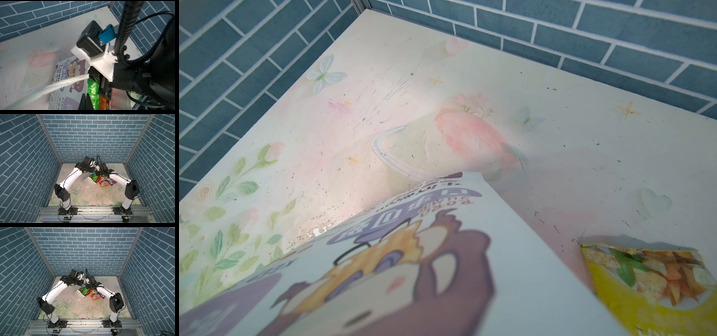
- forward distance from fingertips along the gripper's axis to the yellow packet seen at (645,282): 6.4 centimeters
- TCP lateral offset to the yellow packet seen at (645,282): right by 20.1 centimeters
